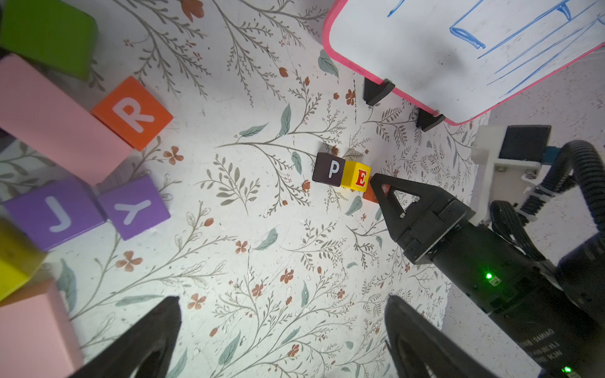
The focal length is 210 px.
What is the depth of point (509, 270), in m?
0.168
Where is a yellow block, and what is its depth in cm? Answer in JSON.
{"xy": [356, 176], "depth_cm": 24.0}
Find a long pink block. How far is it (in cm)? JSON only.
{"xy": [43, 117], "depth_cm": 10.7}
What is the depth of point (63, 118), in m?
0.111
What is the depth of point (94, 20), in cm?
11.3
